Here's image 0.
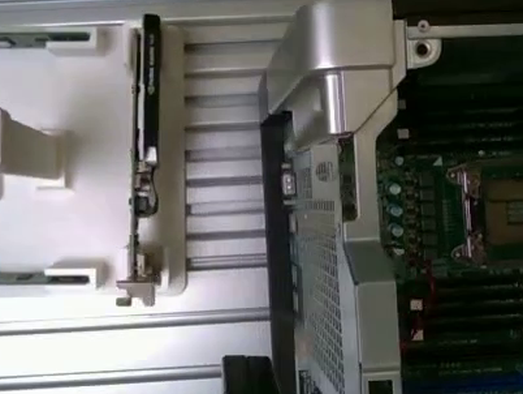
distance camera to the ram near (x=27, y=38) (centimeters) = 33.9
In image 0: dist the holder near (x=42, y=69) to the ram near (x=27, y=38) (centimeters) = 2.5
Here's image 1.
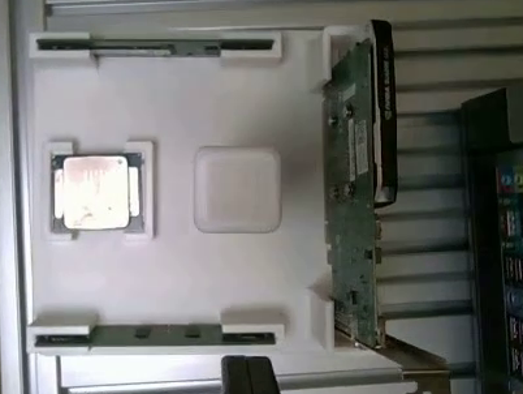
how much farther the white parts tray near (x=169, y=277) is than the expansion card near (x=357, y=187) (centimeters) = 4.6
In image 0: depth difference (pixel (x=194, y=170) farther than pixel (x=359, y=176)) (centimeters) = 14.7
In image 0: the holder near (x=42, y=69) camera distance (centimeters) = 35.5
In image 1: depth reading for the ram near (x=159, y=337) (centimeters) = 29.1
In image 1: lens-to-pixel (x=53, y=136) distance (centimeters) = 29.9
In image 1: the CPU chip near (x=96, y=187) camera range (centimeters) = 28.9
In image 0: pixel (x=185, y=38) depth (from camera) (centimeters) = 37.7
